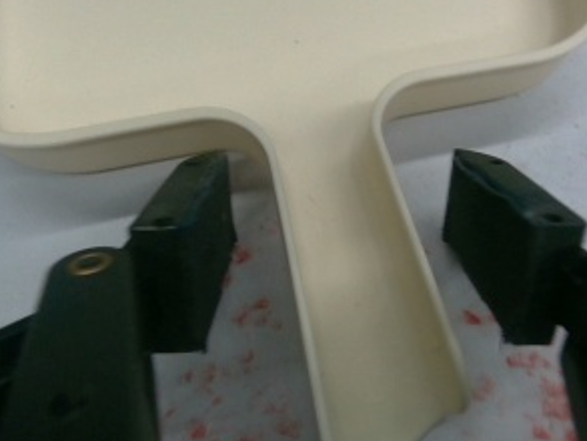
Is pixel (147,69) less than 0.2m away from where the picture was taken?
yes
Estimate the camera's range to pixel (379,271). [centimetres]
9.4cm
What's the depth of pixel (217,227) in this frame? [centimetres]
8.5cm
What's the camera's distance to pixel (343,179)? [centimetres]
10.3cm
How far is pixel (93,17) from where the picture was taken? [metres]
0.132m
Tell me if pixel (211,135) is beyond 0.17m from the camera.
no
